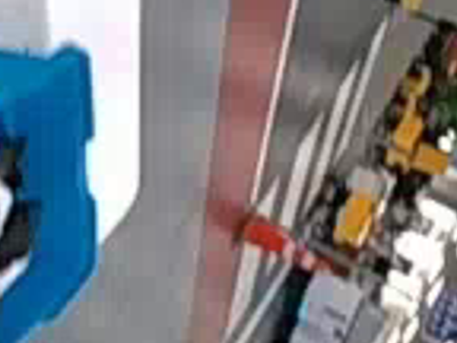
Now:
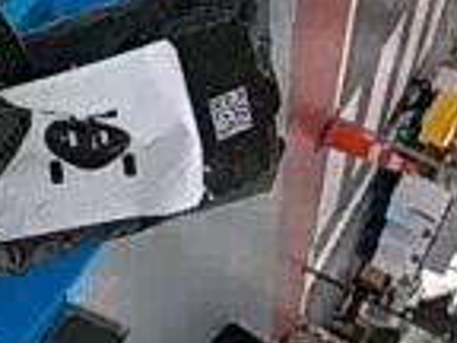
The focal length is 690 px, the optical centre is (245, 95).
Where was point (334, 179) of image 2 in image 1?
[248, 275]
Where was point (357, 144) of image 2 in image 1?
[272, 240]
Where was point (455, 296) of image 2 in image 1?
out of view
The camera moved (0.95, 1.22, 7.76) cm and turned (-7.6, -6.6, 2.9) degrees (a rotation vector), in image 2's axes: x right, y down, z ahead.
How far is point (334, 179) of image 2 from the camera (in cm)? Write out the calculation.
Match in image 1: (248, 275)
Lens distortion: small
With the camera's turn undone = (248, 275) rotated by (7.6, 6.6, -2.9) degrees = (334, 179)
Disparity in x = 334 - 334 = 0 px, too small to triangulate
Depth by eye ≈ 633.9 cm
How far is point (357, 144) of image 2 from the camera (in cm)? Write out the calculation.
Match in image 1: (272, 240)
Lens distortion: small
With the camera's turn undone = (272, 240) rotated by (7.6, 6.6, -2.9) degrees = (356, 144)
Disparity in x = 356 - 357 = -1 px, too small to triangulate
Depth by eye ≈ 516.3 cm
